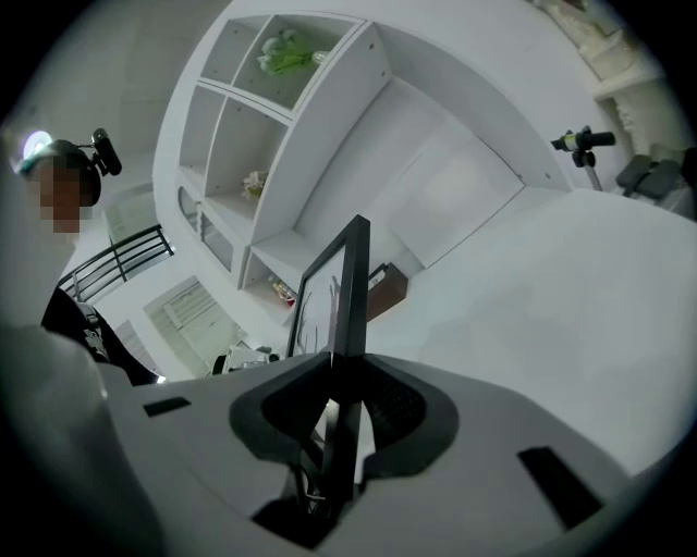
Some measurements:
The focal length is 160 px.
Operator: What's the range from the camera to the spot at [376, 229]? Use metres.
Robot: 0.582 m
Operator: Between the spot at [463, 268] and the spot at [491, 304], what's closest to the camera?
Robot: the spot at [491, 304]
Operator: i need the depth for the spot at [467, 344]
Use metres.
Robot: 0.212 m
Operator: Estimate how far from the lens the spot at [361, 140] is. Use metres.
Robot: 0.452 m
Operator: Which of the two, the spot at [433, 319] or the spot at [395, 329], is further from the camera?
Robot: the spot at [395, 329]
